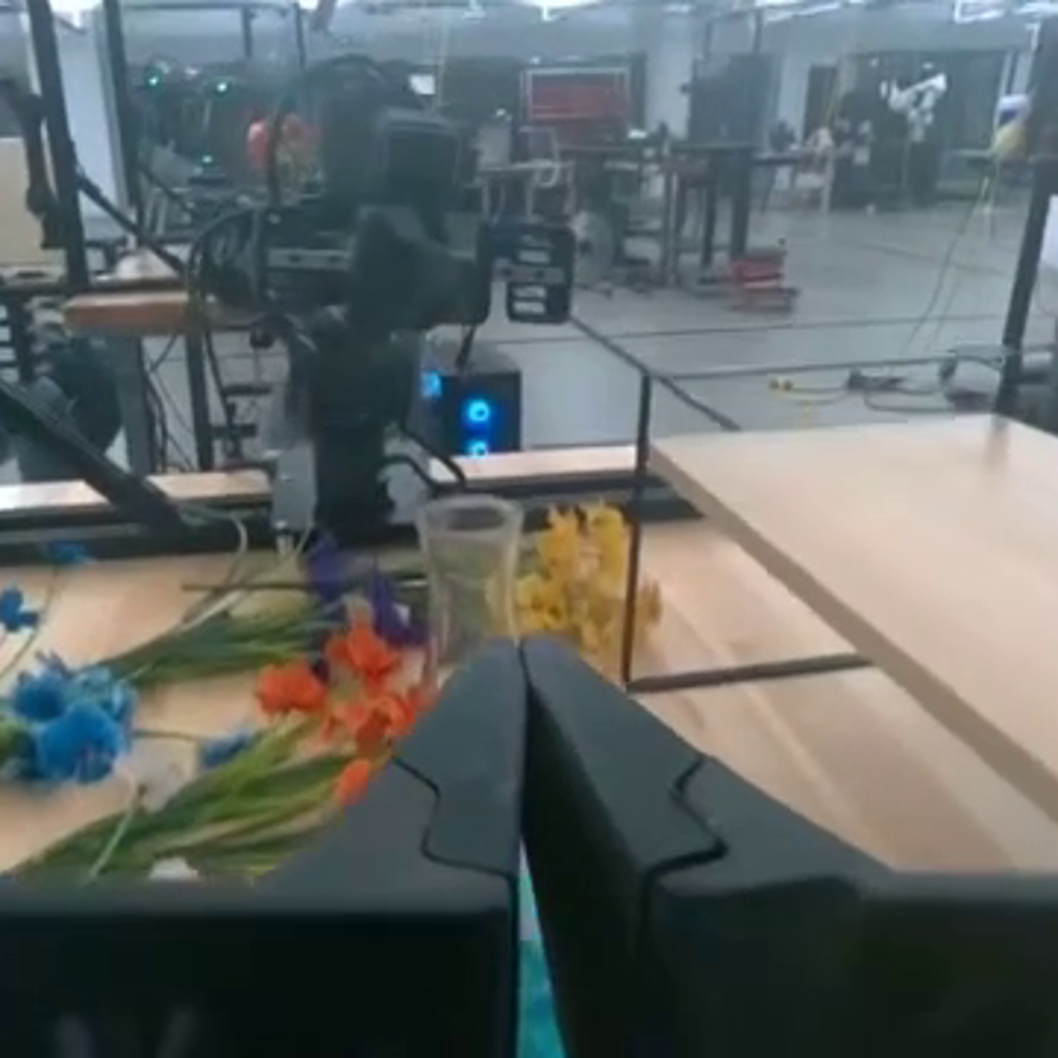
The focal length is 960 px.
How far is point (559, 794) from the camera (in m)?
0.082
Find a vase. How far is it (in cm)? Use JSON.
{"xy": [459, 556], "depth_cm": 40.4}
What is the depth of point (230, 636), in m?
0.564
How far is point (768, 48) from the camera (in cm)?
414.6
